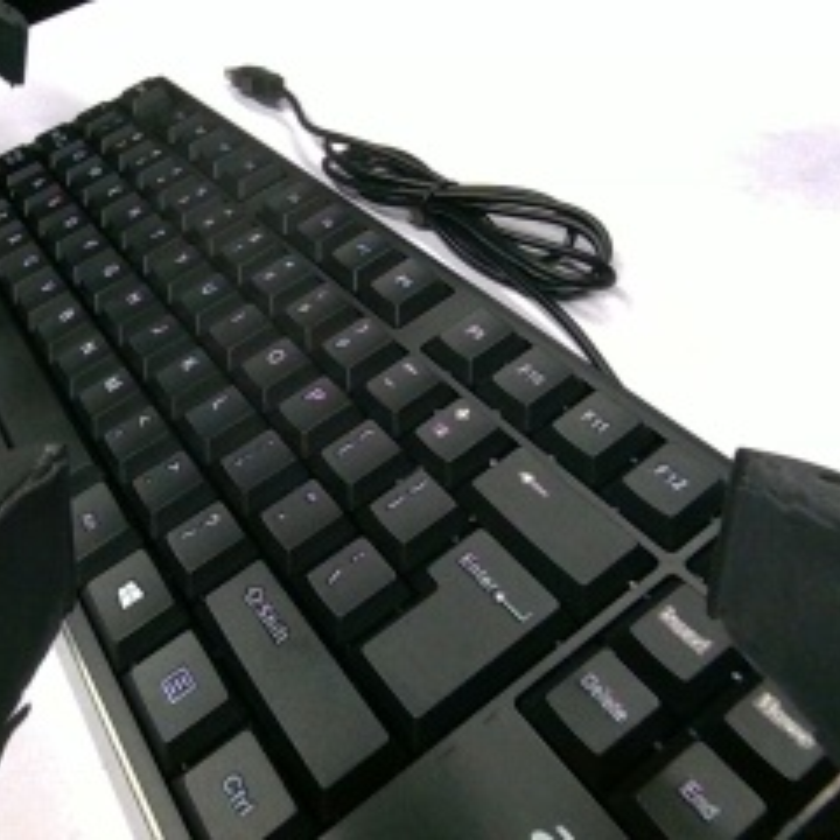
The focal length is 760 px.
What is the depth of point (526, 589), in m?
0.138
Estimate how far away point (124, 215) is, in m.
0.253
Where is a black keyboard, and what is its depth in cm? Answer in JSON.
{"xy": [411, 652], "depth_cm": 13.6}
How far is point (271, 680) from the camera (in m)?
0.140
